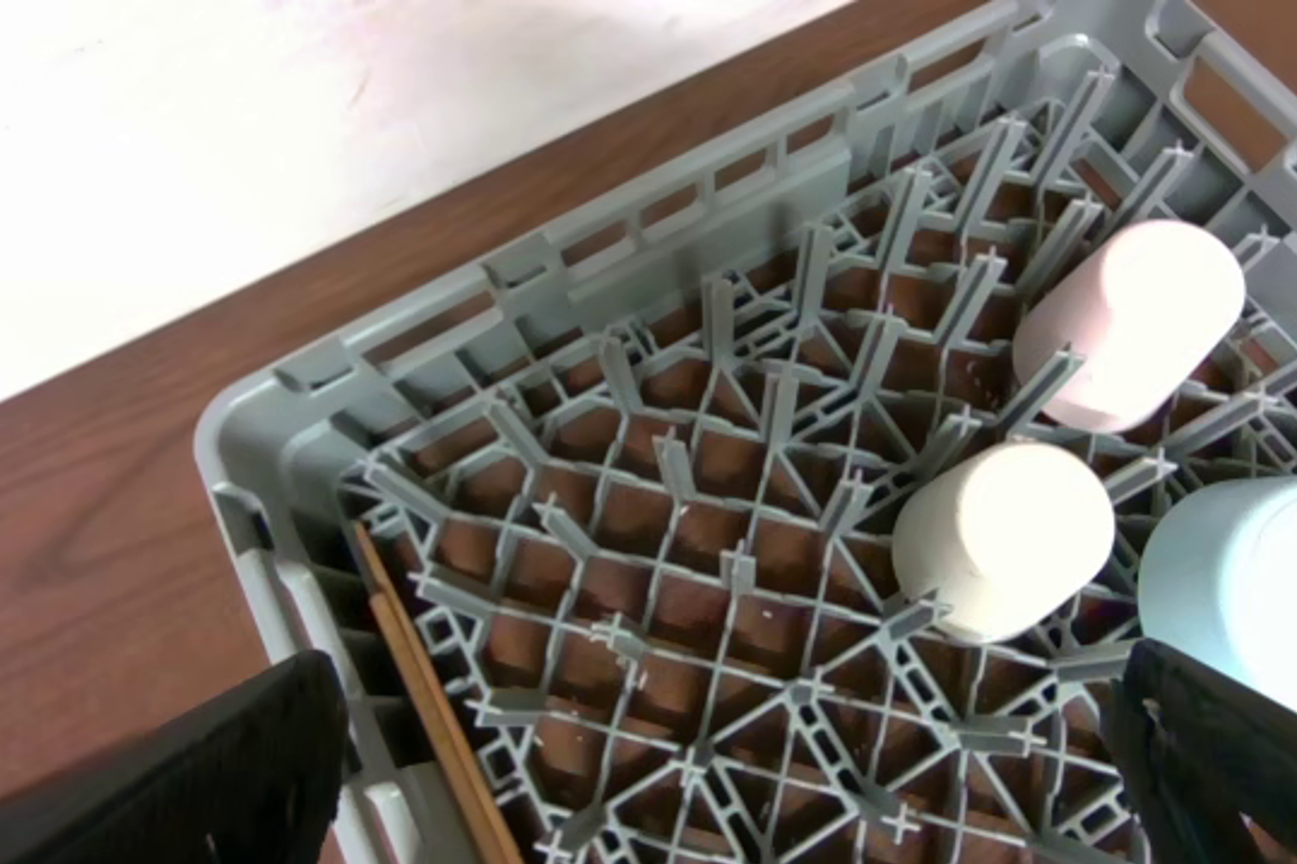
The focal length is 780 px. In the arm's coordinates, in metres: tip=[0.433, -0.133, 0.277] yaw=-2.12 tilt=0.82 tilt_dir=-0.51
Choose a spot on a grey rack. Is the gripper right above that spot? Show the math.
Grey rack: at (629, 429)
Where the gripper would land: (741, 743)
Offset right in the image ~ -0.057 m
Offset up in the image ~ 0.148 m
Image right, in the arm's axes = (cos(yaw), sin(yaw)) = (cos(-2.12), sin(-2.12)) = (-0.522, -0.853)
Image up, in the arm's axes = (-sin(yaw), cos(yaw)) = (0.853, -0.522)
Move = offset right * image right + offset up * image up = -0.057 * (-0.522, -0.853) + 0.148 * (0.853, -0.522) = (0.156, -0.029) m
Goal = tip + move = (0.433, -0.133) + (0.156, -0.029) = (0.589, -0.162) m
Length of the move = sqrt(0.156**2 + (-0.029)**2) = 0.159 m
Lined up (within 0.02 m)? 0.159 >= 0.02, so no
